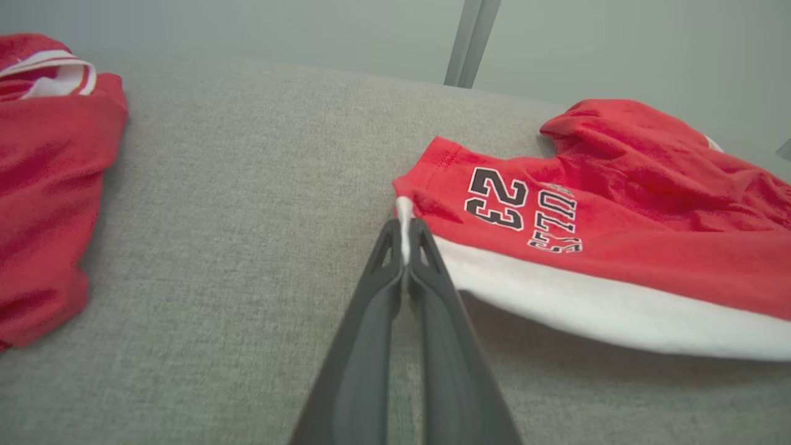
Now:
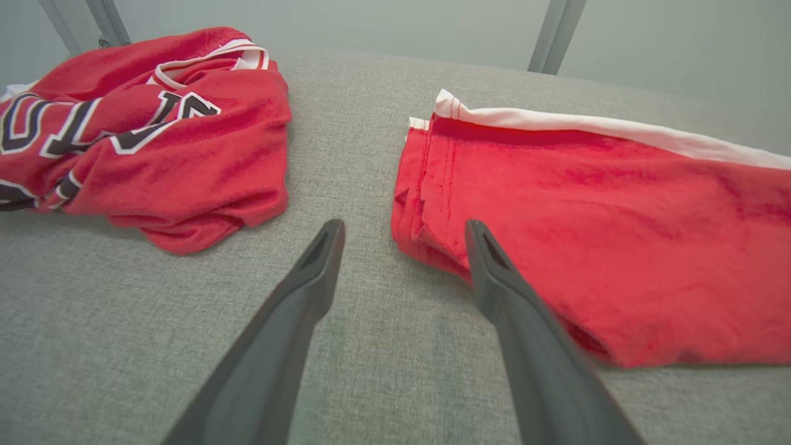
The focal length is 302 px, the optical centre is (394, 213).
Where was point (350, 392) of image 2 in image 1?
out of view
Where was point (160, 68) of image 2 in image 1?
out of view
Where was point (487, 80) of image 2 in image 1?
[391, 96]
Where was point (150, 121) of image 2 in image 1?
out of view
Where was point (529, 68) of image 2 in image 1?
[445, 80]
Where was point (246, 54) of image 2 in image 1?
[63, 70]
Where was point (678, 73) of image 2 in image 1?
[582, 82]
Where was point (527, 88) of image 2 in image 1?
[434, 106]
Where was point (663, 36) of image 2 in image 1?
[568, 47]
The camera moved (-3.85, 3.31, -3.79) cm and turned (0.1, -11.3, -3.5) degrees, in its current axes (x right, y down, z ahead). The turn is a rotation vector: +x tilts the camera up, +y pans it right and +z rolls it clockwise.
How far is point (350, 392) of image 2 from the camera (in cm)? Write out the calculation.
In image 1: out of view, so can't triangulate
Depth by eye ≈ 12.1 cm
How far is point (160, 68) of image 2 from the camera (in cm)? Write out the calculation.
In image 1: out of view, so can't triangulate
Depth by eye ≈ 19.2 cm
